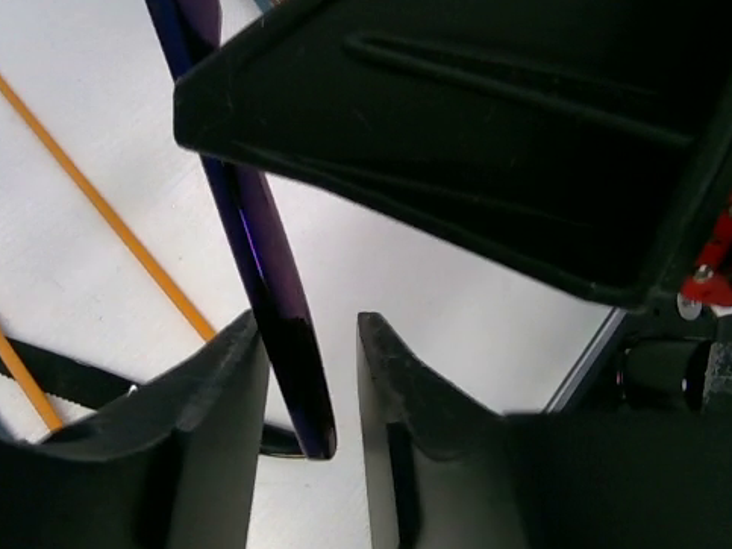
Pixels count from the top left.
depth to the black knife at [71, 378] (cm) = 28.6
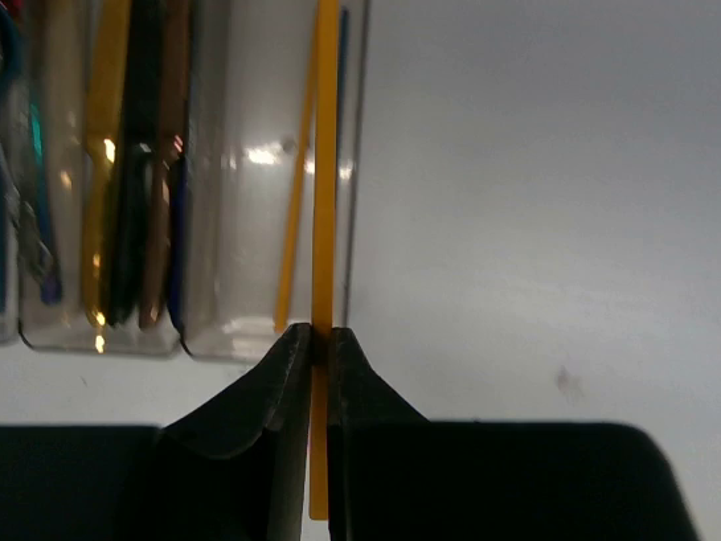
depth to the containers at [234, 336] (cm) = 30.3
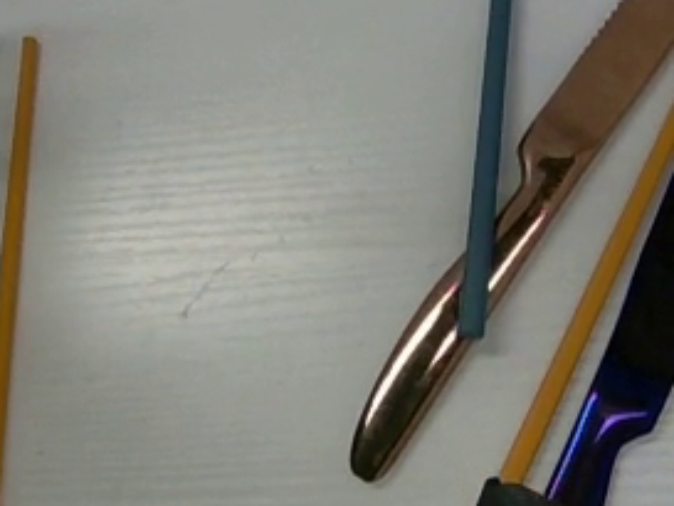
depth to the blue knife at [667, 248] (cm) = 27.5
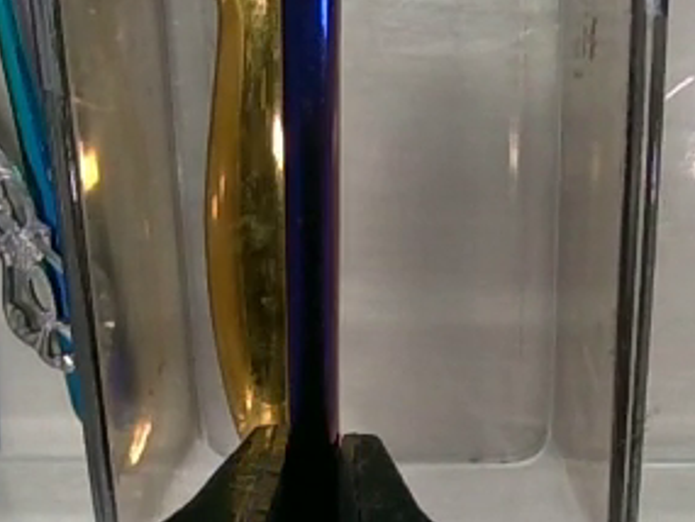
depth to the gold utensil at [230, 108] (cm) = 18.3
